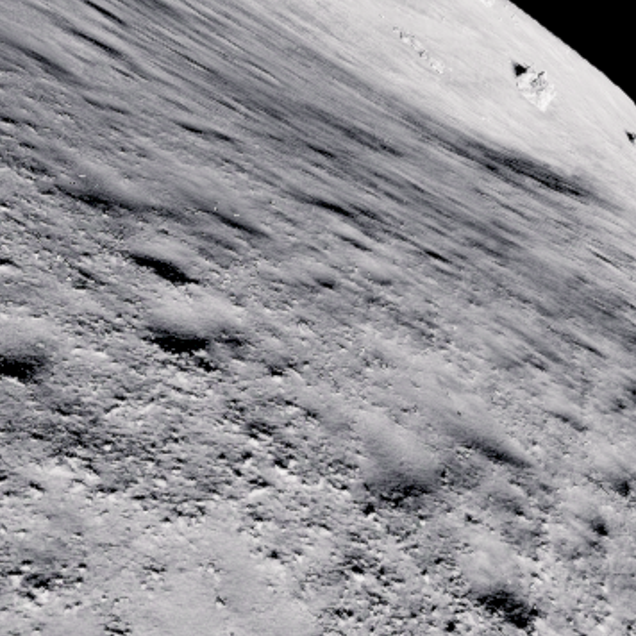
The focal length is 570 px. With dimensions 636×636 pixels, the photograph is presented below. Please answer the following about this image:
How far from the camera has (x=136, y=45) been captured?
12.3 meters

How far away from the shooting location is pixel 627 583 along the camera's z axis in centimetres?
550

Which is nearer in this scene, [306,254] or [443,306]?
[306,254]

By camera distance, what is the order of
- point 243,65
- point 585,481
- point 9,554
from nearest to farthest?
point 9,554 < point 585,481 < point 243,65

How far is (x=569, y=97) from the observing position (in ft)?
255

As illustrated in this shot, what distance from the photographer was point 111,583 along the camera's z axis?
2.92 metres

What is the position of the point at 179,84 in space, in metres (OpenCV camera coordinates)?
(-2.71, -4.60, 11.40)

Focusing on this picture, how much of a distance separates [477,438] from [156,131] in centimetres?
623

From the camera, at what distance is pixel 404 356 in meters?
6.68

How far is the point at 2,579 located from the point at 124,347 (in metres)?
1.94

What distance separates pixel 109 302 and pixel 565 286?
1286 centimetres

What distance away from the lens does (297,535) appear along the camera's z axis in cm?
379

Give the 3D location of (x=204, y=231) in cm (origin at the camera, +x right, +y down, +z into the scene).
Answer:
(-129, -99, 659)

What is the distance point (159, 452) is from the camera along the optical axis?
3741 millimetres

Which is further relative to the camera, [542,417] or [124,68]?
[124,68]

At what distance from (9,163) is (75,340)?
249 centimetres

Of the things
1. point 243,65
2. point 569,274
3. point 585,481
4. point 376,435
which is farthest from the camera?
point 243,65

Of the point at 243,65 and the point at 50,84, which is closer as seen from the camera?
the point at 50,84

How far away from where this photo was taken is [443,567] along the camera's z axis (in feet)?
14.1

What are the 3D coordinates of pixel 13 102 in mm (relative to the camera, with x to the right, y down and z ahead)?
(-3515, -2489, 6740)

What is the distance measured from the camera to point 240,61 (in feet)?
57.3

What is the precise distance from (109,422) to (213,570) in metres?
1.16

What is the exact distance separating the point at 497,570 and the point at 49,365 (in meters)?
3.76
